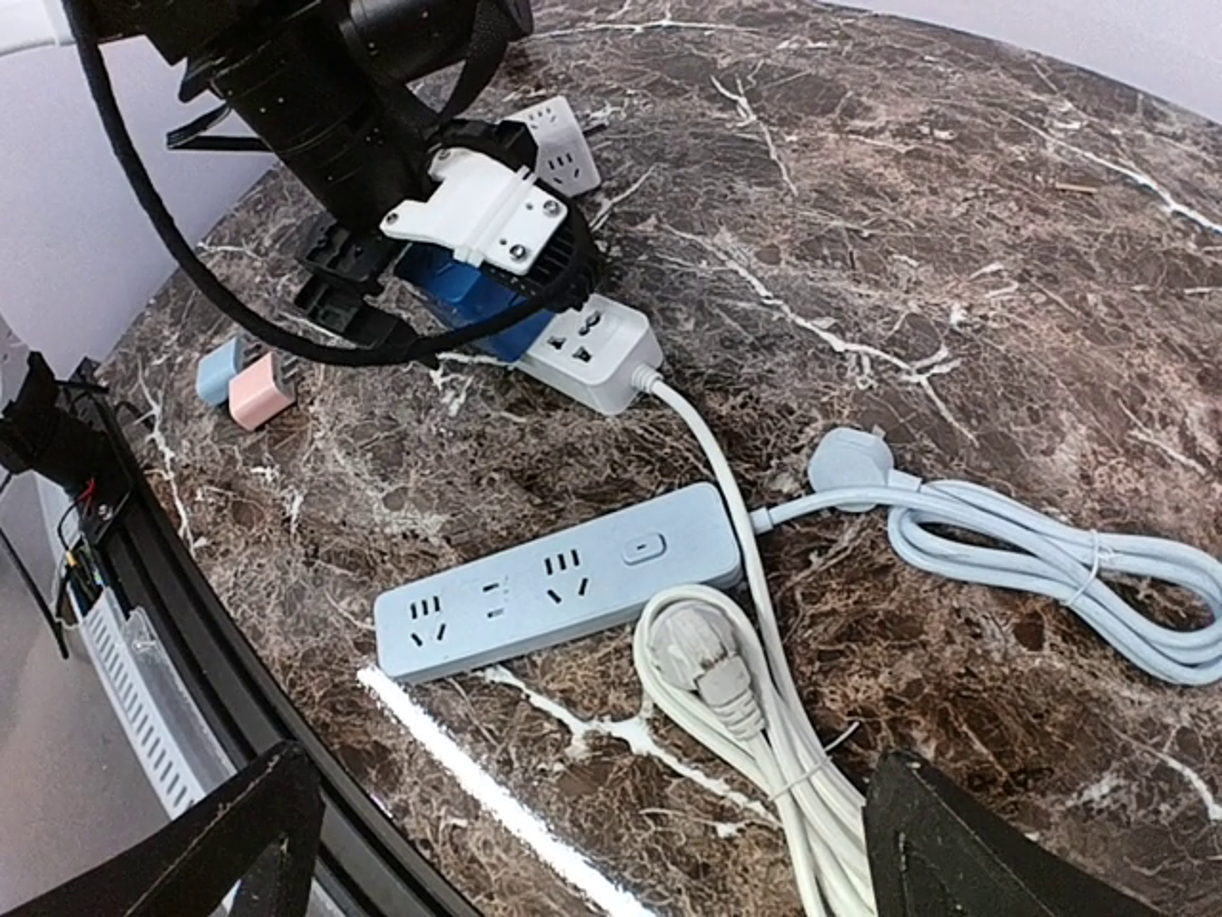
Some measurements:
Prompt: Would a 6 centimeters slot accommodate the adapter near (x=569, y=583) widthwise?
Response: yes

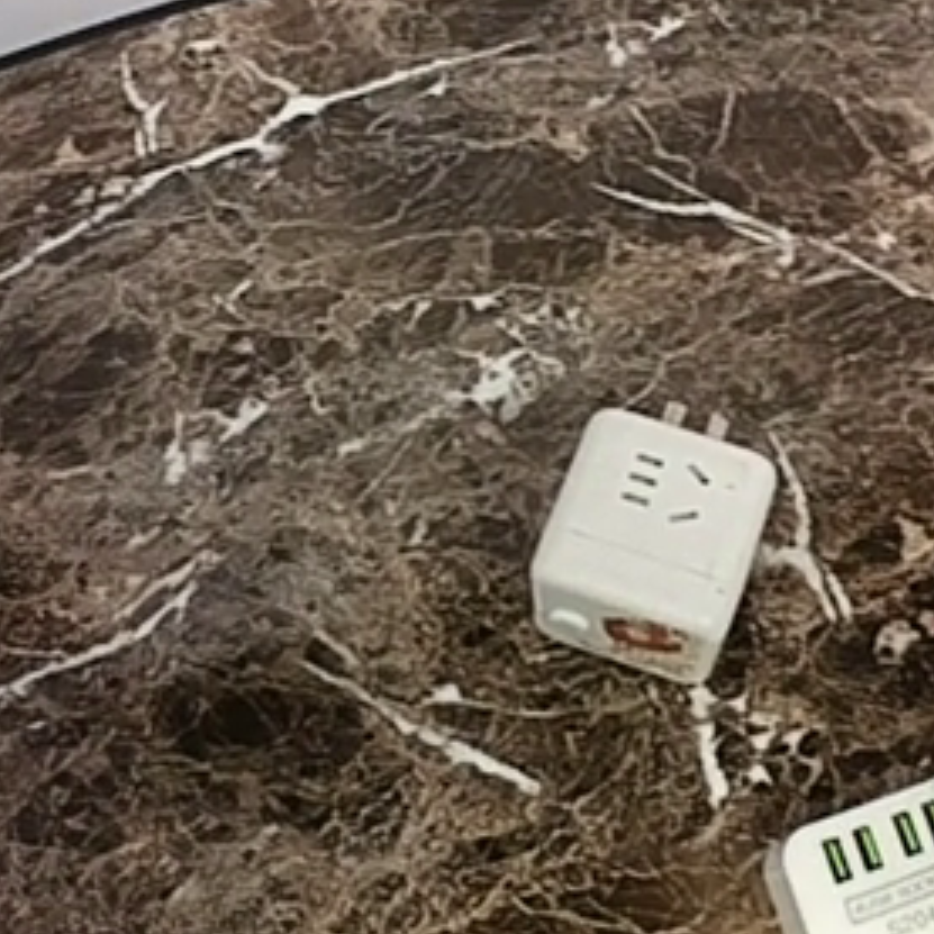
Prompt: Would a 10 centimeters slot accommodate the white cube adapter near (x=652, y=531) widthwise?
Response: yes

